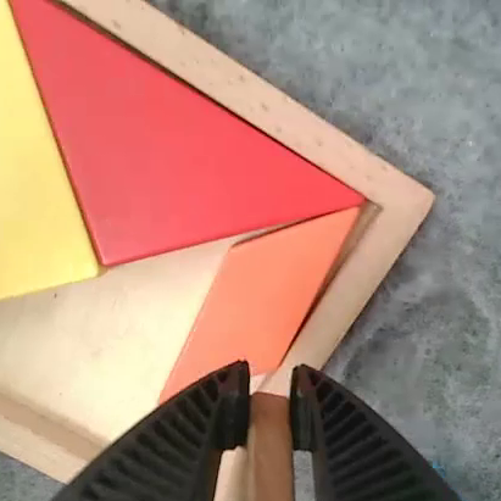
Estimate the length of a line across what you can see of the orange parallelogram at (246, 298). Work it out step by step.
Physical size ≈ 2.6 cm
Endpoints: (213, 283), (302, 325)
Apparent size = √((302 − 213)² + (325 − 283)²) = 98 px
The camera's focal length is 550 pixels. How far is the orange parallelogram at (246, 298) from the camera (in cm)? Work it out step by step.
Depth = focal length × physical size / apparent size = 550 × 2.6 / 98 = 14.6 cm
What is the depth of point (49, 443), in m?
0.15
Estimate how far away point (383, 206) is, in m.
0.14
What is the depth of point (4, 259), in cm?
13.9
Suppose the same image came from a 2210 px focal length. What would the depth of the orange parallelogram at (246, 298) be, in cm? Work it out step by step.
Depth = focal length × physical size / apparent size = 2210 × 2.6 / 98 = 58.6 cm
